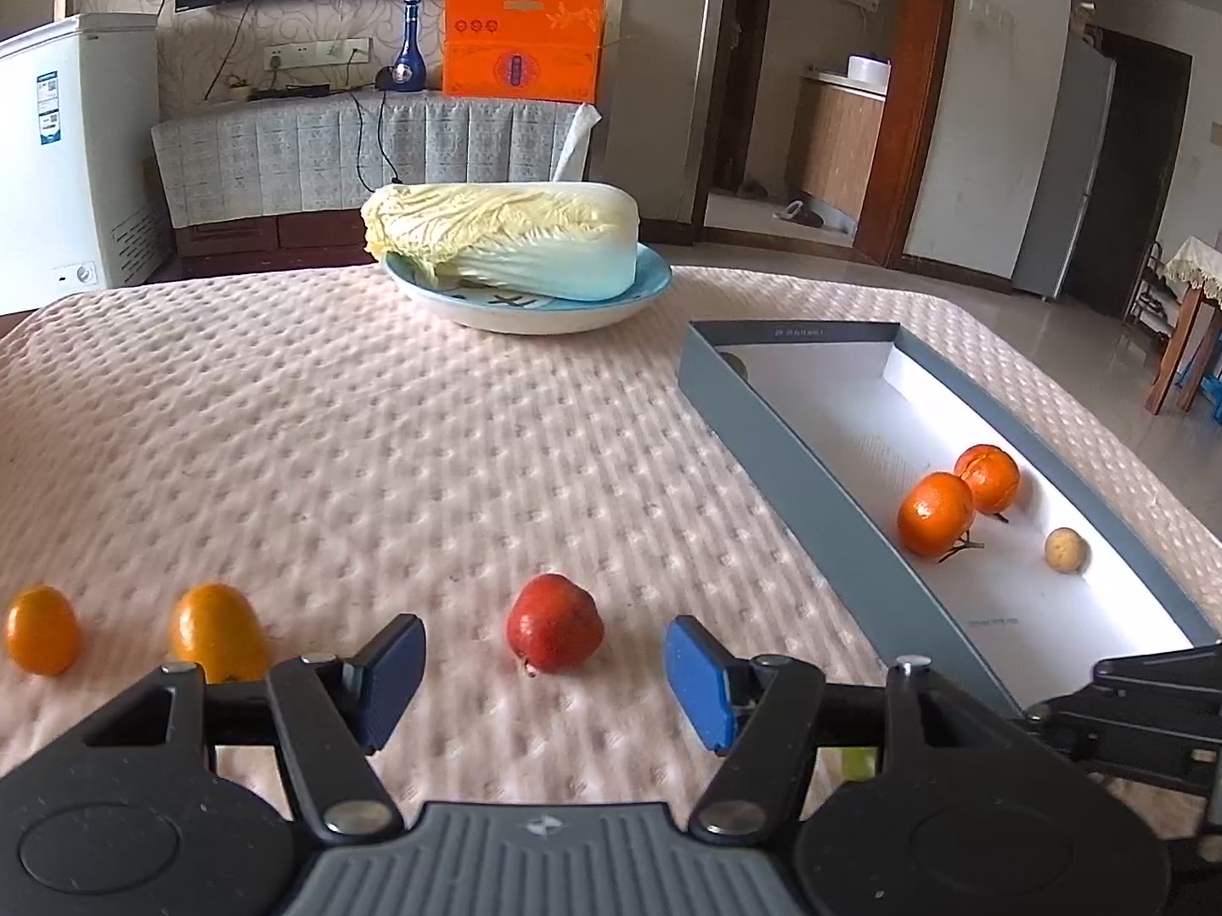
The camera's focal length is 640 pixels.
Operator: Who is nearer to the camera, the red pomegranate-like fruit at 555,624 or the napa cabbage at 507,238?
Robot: Looks like the red pomegranate-like fruit.
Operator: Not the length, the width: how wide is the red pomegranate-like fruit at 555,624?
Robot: Maybe 3.1 cm.
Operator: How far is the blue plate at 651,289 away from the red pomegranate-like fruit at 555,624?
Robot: It comes to 30.1 cm.
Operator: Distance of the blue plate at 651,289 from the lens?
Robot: Its depth is about 42.6 cm.
